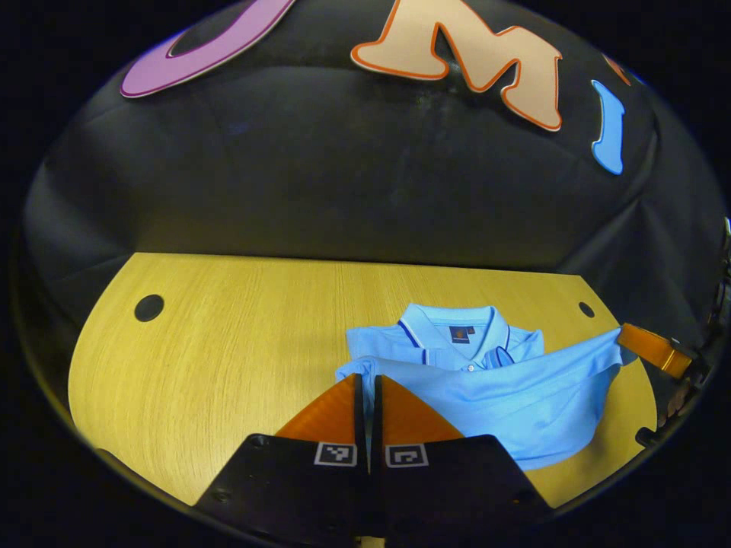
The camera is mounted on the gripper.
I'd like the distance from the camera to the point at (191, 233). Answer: 10.8 in
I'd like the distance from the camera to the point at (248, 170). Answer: 9.0 in
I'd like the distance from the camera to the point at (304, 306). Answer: 11.5 in
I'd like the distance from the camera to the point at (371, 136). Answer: 8.9 in
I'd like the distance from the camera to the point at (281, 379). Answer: 8.3 in
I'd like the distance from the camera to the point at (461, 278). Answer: 15.1 in
